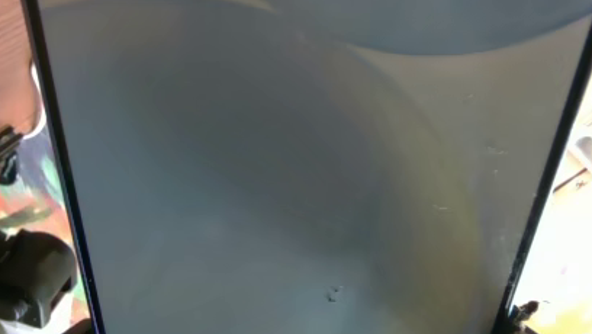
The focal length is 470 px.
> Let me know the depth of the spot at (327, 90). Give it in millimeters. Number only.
65
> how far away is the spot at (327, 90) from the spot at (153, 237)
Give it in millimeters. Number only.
36
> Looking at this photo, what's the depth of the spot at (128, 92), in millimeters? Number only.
64
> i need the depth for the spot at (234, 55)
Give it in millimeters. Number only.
62
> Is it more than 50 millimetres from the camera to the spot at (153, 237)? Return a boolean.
true
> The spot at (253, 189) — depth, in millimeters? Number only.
71
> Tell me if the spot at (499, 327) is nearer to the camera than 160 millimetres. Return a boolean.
true
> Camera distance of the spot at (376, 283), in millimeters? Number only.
78
